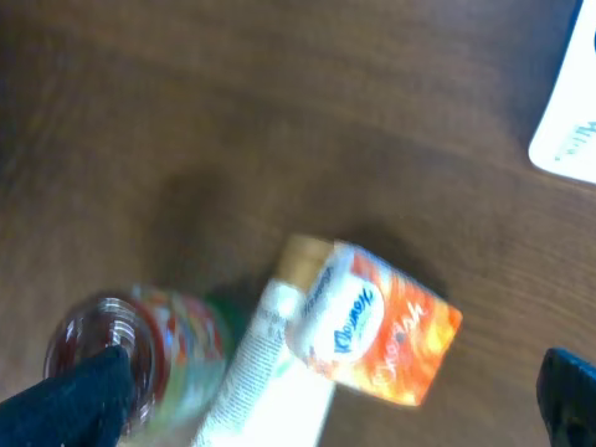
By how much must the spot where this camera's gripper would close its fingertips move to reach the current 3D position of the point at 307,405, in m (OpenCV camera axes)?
(-0.003, 0.053, 0.099)

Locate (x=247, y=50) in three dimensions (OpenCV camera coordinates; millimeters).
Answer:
(-36, -125, 294)

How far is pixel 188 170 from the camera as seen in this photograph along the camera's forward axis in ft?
0.94

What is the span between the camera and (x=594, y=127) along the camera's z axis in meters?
0.17

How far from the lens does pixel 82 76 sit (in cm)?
34.1

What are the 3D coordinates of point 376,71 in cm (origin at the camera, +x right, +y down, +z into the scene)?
(5.2, -9.9, 25.8)

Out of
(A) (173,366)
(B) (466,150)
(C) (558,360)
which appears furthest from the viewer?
(B) (466,150)

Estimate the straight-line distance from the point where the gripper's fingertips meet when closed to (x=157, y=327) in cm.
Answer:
10.2

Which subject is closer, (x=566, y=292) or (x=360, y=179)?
(x=566, y=292)

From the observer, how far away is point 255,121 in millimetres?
279

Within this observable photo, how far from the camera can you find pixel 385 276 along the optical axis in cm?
17.0

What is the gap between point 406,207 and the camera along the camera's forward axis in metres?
0.23

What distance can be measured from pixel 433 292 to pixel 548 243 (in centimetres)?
6.6

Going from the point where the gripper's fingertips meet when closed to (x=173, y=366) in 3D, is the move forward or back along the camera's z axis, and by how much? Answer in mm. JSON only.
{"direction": "forward", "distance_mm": 77}

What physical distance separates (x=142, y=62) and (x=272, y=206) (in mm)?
168

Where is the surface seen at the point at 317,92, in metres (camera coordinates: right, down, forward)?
(0.013, -0.088, 0.269)

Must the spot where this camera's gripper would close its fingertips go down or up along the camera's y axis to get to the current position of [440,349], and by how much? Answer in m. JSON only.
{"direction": "down", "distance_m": 0.026}

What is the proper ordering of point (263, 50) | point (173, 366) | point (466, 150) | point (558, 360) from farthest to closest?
point (263, 50) > point (466, 150) > point (173, 366) > point (558, 360)

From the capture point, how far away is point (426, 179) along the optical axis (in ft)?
0.76

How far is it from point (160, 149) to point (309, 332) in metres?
0.20

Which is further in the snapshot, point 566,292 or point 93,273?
point 93,273

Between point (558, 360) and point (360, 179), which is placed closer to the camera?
point (558, 360)

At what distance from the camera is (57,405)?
7.5 cm

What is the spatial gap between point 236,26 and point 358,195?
164 mm

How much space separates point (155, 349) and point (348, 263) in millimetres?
86

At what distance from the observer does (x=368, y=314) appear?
16.6cm
